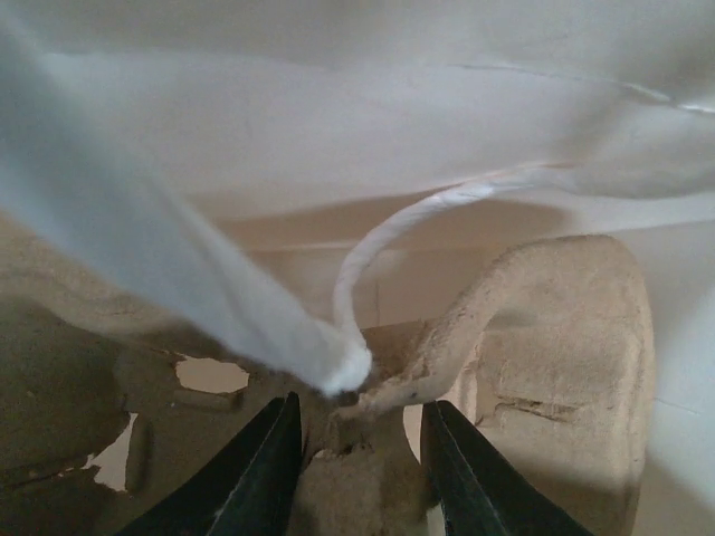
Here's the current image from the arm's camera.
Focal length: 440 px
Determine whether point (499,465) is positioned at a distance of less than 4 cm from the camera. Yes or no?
no

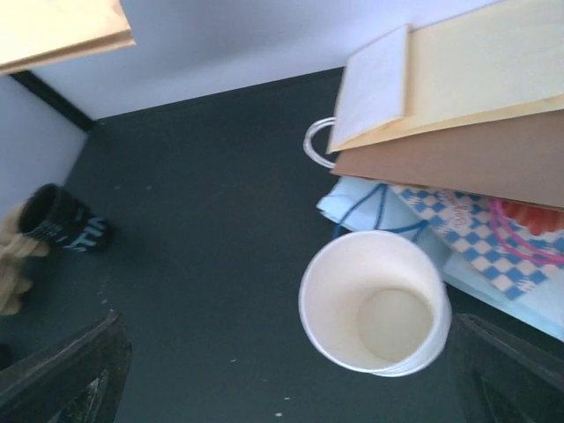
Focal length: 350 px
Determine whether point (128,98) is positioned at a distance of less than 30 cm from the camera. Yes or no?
no

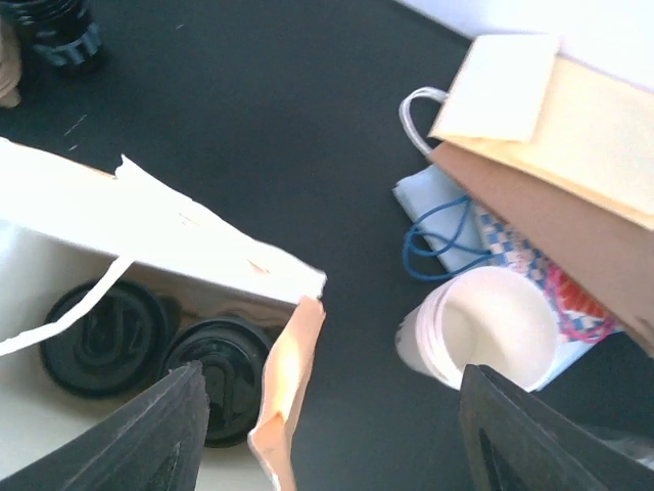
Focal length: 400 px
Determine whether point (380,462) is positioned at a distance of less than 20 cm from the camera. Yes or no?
no

